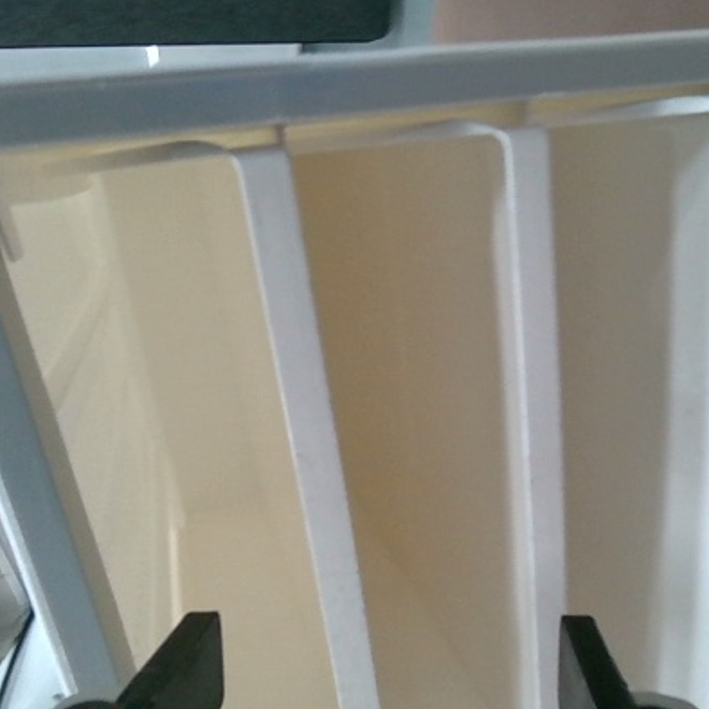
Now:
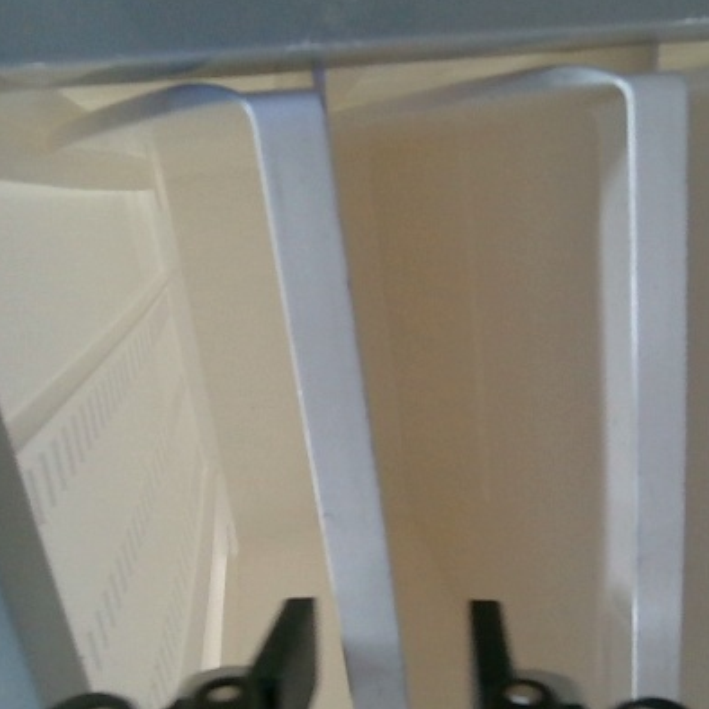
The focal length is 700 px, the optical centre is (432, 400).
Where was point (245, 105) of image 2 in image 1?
[233, 158]
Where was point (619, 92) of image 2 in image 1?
[499, 141]
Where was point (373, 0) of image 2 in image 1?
[324, 88]
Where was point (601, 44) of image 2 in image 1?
[485, 108]
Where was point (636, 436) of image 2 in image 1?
[523, 389]
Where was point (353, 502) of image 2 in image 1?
[317, 443]
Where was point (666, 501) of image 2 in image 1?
[547, 436]
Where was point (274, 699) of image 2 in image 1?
on the gripper
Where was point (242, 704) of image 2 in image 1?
on the gripper
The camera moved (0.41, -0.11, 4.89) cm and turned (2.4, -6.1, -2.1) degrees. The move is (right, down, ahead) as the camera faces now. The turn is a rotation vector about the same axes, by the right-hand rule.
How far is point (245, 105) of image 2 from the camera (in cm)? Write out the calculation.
Same point in image 1: (233, 158)
Lens distortion: small
With the camera's turn undone = (233, 158) rotated by (-2.4, 6.1, 2.1) degrees = (322, 190)
Parallax in y = 190 − 105 = 85 px
Pixels from centre = 190 − 400 = -210 px
Depth = (focal length × move down − pixels from centre × move ahead) / parallax = (700 × (-0.11) − (-210) × 4.89) / 85 = (-77 − (-1026.9)) / 85 = 949.9 / 85 = 11.2 cm
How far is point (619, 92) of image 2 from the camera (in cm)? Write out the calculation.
Same point in image 1: (499, 141)
Lens distortion: small
With the camera's turn undone = (499, 141) rotated by (-2.4, 6.1, 2.1) degrees = (583, 174)
Parallax in y = 174 − 92 = 82 px
Pixels from centre = 174 − 400 = -226 px
Depth = (focal length × move down − pixels from centre × move ahead) / parallax = (700 × (-0.11) − (-226) × 4.89) / 82 = (-77 − (-1105.14)) / 82 = 1028.14 / 82 = 12.5 cm
